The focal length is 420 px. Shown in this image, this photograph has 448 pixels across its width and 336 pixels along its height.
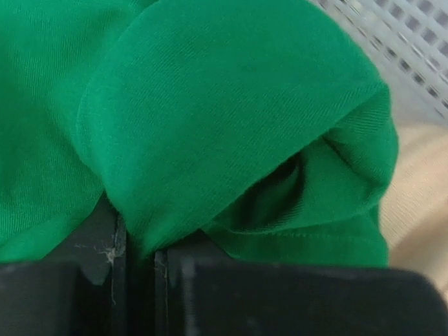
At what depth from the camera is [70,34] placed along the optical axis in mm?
117

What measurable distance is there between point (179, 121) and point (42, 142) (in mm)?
49

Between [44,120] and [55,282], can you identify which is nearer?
[55,282]

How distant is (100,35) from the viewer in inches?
4.65

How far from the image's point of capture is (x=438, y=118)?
0.258 m

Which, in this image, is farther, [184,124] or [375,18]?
[375,18]

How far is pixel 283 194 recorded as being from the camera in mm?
121

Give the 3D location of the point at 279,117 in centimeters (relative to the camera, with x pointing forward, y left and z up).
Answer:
(10.2, -1.3, 1.2)

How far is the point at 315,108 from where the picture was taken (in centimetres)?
10.4

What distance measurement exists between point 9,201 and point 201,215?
61 millimetres

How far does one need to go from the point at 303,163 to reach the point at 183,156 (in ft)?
0.129

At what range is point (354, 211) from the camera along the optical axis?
0.405 feet

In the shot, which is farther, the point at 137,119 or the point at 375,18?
the point at 375,18

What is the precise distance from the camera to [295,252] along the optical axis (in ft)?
0.391

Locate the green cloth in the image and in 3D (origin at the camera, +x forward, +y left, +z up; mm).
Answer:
(177, 93), at (99, 11, 18)

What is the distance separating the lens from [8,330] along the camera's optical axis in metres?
0.029

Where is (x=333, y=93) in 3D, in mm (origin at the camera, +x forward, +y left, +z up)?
(106, -26, 18)

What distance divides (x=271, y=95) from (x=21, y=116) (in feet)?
0.241
